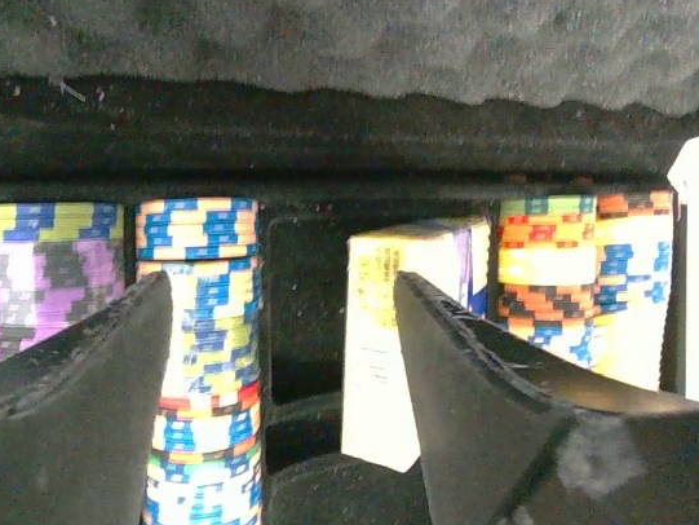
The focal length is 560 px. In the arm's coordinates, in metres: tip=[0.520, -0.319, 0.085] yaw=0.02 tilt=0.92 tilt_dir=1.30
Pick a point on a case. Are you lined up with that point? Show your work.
Case: pixel (322, 137)
Going straight down, the gripper lands at: (254, 273)
Gap right in the picture: about 0.024 m
Gap up in the picture: about 0.044 m
Picture right, in the arm's axes = (cos(yaw), sin(yaw)) = (cos(0.02), sin(0.02)) = (1.000, 0.020)
Picture up, in the arm's axes = (-sin(yaw), cos(yaw)) = (-0.020, 1.000)
Move = gap right * picture right + gap up * picture up = 0.024 * (1.000, 0.020) + 0.044 * (-0.020, 1.000) = (0.023, 0.044) m
Goal = tip + move = (0.520, -0.319) + (0.023, 0.044) = (0.543, -0.275) m
Length of the move = sqrt(0.023^2 + 0.044^2) = 0.050 m
Lined up (within 0.02 m)? 0.050 >= 0.02, so no
